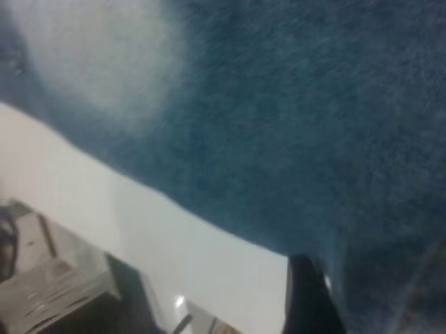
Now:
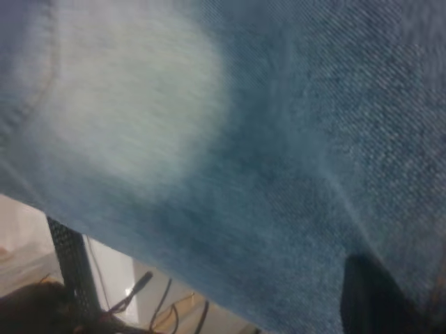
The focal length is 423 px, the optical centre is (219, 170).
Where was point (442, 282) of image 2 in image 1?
on the gripper
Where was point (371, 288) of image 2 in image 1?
on the gripper
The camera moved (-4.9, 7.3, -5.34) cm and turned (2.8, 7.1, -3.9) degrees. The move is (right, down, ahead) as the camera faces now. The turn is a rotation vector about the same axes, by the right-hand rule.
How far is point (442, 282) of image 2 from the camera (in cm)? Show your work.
Match in image 1: it moves with the camera, so can't triangulate
Depth by eye ≈ 10.4 cm
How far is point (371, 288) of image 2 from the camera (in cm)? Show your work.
Match in image 1: it moves with the camera, so can't triangulate
Depth by eye ≈ 10.3 cm
